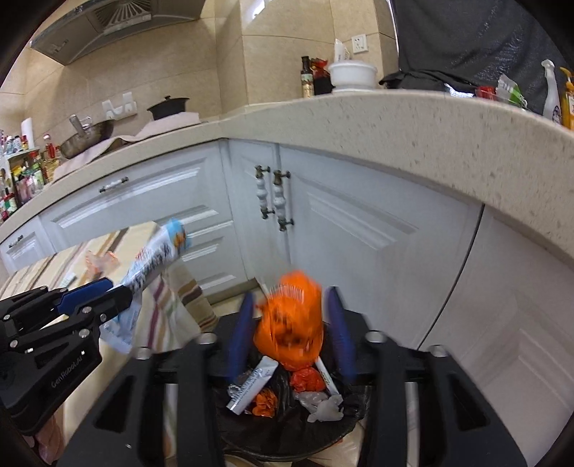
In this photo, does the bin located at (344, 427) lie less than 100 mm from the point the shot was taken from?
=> no
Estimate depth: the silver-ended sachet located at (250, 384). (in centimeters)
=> The silver-ended sachet located at (250, 384) sits about 33.3 cm away.
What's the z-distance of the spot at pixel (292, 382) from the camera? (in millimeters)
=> About 335 mm.
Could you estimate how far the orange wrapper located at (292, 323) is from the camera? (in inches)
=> Approximately 4.2 in.
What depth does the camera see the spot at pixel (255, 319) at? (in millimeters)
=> 108 mm from the camera.
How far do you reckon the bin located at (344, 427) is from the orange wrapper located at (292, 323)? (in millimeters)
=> They're about 260 mm apart.
